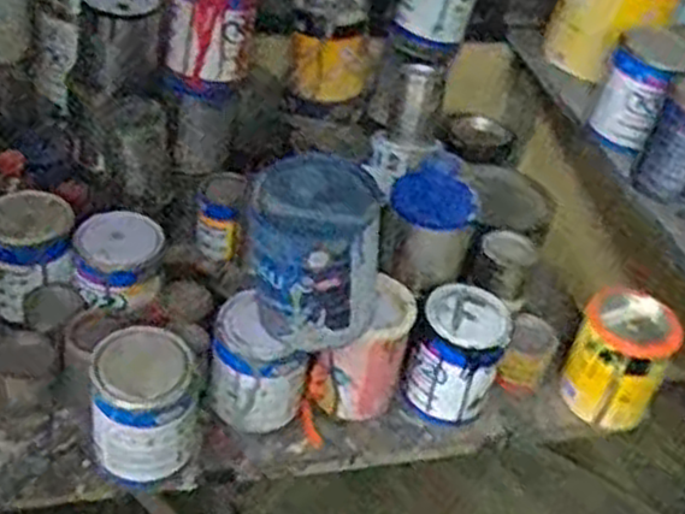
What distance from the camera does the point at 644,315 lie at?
109.6cm

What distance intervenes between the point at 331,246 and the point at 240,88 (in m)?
0.457

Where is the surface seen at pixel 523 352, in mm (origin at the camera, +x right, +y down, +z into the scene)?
(227, 119, 1157)

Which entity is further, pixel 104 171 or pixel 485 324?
pixel 104 171

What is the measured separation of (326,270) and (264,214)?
8.3 centimetres

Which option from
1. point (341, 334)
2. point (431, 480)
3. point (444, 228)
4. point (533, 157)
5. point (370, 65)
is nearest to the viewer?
point (341, 334)

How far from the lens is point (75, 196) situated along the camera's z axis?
4.029ft

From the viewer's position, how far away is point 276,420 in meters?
1.049

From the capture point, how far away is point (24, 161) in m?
1.163

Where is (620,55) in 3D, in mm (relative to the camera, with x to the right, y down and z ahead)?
(365, -264, 1199)

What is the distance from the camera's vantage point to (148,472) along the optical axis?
0.955 m

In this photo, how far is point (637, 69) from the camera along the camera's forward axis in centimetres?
117.3

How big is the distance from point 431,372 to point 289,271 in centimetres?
25.6

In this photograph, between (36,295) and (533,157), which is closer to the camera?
(36,295)

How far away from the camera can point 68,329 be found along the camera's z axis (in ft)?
3.413

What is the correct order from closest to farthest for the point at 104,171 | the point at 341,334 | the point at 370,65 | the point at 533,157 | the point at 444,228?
the point at 341,334 → the point at 444,228 → the point at 104,171 → the point at 370,65 → the point at 533,157

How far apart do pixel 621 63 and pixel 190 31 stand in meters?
0.561

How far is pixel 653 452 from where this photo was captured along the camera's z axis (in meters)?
2.108

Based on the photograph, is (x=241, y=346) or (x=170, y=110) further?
(x=170, y=110)

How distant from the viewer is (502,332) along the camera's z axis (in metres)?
1.045

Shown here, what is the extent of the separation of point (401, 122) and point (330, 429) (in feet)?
1.523

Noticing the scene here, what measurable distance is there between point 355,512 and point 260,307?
3.360ft

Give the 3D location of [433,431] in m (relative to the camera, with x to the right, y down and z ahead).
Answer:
(0.108, 0.206, 1.091)
